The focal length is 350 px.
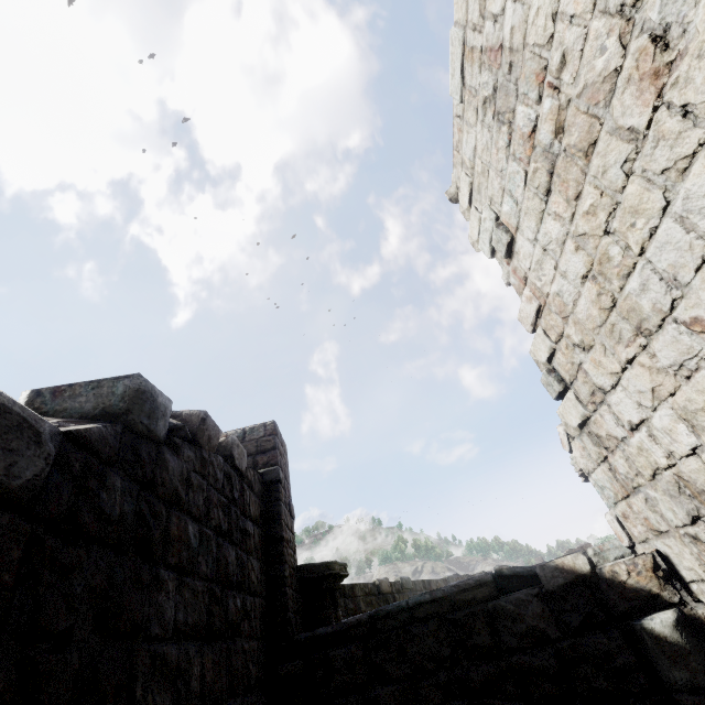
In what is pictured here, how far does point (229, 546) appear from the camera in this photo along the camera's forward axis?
4.29m

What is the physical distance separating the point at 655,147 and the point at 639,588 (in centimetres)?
405

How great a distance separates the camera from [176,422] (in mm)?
3709

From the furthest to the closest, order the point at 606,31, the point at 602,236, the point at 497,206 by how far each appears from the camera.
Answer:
the point at 497,206, the point at 602,236, the point at 606,31

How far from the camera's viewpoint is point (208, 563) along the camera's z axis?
3.63 m

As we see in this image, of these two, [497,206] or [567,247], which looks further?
[497,206]

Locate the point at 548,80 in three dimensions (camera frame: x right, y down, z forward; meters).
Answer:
(1.76, -2.44, 3.17)

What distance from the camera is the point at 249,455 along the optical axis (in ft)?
22.9

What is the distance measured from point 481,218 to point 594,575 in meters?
4.59

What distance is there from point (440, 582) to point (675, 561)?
41.6ft

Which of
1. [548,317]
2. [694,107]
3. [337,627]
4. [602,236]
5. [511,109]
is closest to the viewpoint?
[694,107]

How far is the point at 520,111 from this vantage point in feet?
12.0

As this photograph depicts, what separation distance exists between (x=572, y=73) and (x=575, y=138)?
48 cm

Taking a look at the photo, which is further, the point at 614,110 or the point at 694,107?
the point at 614,110

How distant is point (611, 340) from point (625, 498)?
76.9 inches

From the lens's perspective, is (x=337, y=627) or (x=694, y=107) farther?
(x=337, y=627)

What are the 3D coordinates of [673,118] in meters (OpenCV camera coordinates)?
(2.04, -1.49, 2.24)

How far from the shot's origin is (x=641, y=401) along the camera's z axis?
3.28 m

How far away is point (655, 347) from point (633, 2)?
2409 mm

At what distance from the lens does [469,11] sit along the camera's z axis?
13.0 ft

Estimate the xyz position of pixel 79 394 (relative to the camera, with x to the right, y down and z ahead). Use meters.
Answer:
(-2.13, 0.33, 2.76)

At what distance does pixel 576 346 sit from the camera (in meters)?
3.99

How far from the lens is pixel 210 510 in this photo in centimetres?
395
